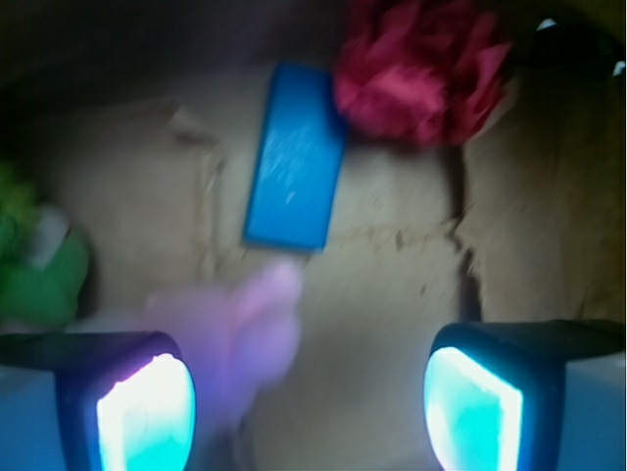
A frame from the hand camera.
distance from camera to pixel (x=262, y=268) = 13.3 centimeters
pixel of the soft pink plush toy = (x=246, y=325)
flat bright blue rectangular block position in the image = (x=296, y=158)
